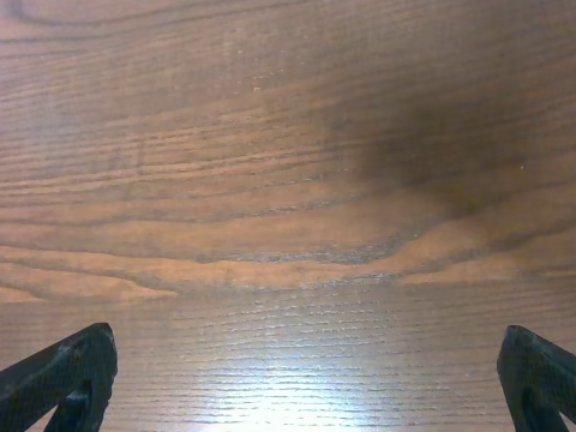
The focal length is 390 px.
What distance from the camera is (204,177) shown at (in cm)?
26.2

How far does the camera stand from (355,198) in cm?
23.2

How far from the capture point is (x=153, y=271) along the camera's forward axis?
26.2 centimetres

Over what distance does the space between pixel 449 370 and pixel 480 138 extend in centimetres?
13.0

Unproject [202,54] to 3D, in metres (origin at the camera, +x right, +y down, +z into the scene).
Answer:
(-0.060, -0.114, 0.278)

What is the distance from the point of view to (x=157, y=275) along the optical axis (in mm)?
260

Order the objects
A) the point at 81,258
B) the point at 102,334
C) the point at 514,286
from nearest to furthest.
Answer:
the point at 102,334, the point at 514,286, the point at 81,258

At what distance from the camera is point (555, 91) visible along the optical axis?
8.29 inches

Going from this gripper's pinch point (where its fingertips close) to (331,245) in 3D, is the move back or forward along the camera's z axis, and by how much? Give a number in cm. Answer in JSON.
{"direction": "forward", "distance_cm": 13.7}

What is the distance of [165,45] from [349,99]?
5.74 inches

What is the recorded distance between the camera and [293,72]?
10.10 inches

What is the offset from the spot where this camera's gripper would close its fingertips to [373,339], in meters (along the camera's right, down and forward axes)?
(0.044, 0.035, 0.122)

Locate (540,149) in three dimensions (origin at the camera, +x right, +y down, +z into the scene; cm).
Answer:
(14.0, -3.7, 20.8)

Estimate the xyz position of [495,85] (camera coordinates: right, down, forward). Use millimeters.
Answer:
(121, -76, 220)

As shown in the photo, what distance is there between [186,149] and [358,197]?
0.122 meters

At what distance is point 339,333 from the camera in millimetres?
223

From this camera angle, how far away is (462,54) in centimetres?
22.8

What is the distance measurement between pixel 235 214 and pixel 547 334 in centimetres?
18.8

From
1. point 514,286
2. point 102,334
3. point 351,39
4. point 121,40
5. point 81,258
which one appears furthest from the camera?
point 121,40

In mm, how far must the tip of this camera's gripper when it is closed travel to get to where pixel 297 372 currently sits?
143

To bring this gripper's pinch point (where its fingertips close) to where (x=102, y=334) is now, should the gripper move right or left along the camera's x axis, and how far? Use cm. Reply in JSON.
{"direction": "left", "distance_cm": 4.7}

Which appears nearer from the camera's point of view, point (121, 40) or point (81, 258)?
point (81, 258)

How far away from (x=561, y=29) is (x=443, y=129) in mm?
87

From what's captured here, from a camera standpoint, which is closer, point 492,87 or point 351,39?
point 492,87

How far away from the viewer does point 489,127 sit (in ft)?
0.714

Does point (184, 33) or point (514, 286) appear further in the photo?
point (184, 33)

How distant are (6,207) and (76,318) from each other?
10.8 cm
